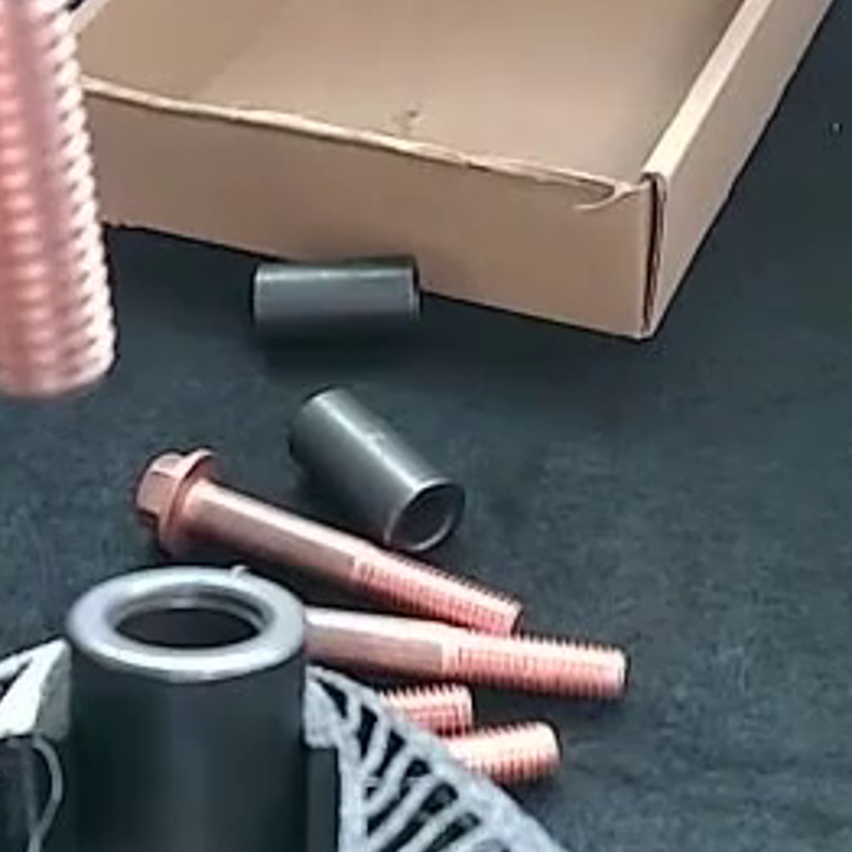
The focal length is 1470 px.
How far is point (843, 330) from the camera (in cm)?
32.2
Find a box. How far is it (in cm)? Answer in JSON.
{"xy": [486, 17], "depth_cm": 41.1}
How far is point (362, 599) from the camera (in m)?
0.270
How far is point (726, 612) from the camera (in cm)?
27.5
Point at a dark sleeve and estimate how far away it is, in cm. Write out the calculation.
Position in the image: (183, 830)
Edge pixels: (77, 816), (308, 811)
Apparent span = sqrt((308 - 77)^2 + (816 - 811)^2) = 231 px
True span: about 1.9 cm
Depth = focal length * true span / apparent span = 1470 * 1.9 / 231 = 12.1 cm
